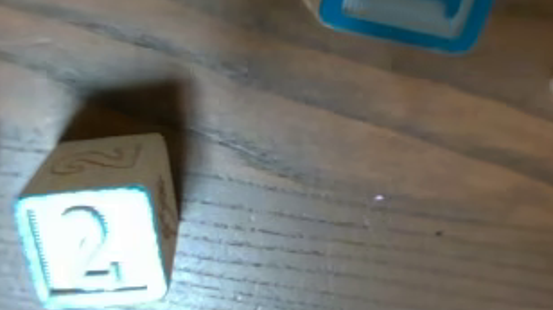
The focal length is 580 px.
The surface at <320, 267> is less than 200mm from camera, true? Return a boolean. True
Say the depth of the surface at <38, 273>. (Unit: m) 0.124m.
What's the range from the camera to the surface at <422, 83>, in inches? I'd say 5.7in.
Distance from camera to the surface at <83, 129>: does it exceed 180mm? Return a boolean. False
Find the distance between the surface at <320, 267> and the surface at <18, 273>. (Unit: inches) Approximately 3.4in.
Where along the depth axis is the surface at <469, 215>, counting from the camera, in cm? Maybe 16.1cm.
